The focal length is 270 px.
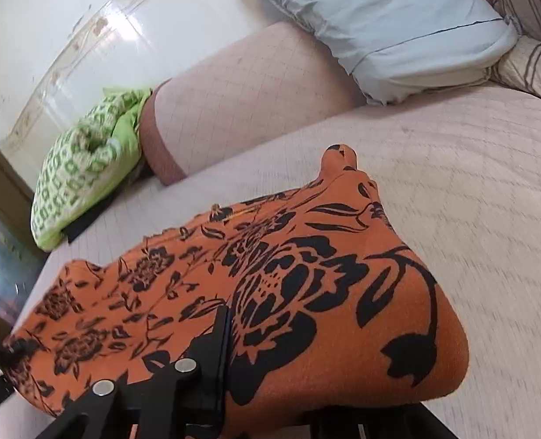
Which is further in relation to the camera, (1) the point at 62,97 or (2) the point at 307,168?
(1) the point at 62,97

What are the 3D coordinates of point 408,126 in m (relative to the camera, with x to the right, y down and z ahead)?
(0.182, -0.124, 0.306)

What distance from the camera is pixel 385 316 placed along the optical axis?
0.210 feet

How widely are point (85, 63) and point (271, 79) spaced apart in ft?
2.519

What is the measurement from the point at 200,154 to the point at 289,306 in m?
0.574

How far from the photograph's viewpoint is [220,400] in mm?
61

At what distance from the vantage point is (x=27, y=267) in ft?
2.759

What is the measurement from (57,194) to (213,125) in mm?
466

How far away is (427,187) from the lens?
22.0cm

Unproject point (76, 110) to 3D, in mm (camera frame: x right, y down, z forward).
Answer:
(-765, -467, 820)

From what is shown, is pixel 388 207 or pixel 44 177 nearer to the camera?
pixel 388 207

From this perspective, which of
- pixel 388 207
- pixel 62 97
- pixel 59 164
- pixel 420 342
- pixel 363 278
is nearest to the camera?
pixel 420 342

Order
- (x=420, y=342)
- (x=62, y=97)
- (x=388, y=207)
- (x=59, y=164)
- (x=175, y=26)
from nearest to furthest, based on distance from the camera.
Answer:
1. (x=420, y=342)
2. (x=388, y=207)
3. (x=59, y=164)
4. (x=175, y=26)
5. (x=62, y=97)

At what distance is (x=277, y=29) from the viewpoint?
499 mm

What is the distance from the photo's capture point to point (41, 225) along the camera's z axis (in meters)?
0.615

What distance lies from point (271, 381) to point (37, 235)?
94.6 cm

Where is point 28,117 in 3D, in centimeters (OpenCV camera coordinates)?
(-108.7, -51.4, 79.9)

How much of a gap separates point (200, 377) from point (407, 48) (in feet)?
1.559

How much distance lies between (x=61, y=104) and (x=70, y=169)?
0.589 meters

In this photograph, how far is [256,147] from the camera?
1.568 ft

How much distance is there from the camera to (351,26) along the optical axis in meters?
0.341

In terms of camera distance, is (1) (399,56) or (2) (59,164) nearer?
(1) (399,56)

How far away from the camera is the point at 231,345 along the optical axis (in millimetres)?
84
